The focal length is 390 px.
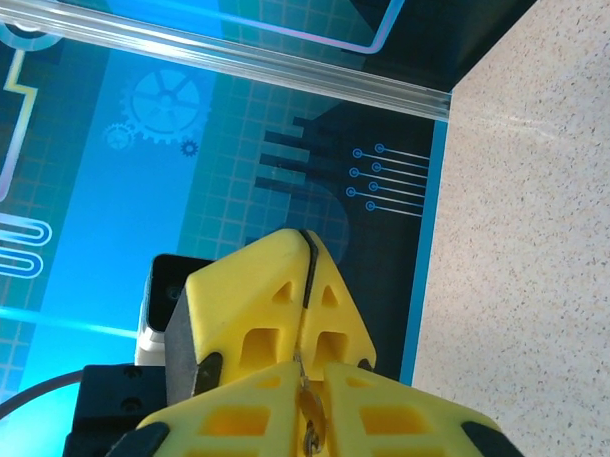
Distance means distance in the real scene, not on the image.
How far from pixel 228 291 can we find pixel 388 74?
0.684 meters

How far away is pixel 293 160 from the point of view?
2.312 feet

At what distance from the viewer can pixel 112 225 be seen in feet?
2.153

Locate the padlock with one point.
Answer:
(309, 420)

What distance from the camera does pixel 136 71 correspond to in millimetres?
698

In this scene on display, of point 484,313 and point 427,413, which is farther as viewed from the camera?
point 484,313

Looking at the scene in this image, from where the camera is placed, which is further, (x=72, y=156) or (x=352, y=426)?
(x=72, y=156)

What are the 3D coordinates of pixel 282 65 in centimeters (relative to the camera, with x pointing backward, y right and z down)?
(-70.2, -4.0, -29.1)

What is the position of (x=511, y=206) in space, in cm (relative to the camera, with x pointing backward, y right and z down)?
(-42.6, 22.6, -2.4)

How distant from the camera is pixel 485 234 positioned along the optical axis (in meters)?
0.466

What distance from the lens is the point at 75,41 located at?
0.694 m

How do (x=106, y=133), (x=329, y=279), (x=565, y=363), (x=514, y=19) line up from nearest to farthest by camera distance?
1. (x=329, y=279)
2. (x=565, y=363)
3. (x=514, y=19)
4. (x=106, y=133)

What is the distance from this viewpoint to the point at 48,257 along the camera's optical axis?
0.637 meters

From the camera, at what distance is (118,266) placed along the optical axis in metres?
0.648

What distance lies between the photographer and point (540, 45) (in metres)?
0.432

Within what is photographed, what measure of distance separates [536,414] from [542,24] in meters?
0.409

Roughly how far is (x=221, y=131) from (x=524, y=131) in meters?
0.479

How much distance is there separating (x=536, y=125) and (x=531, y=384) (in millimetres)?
260
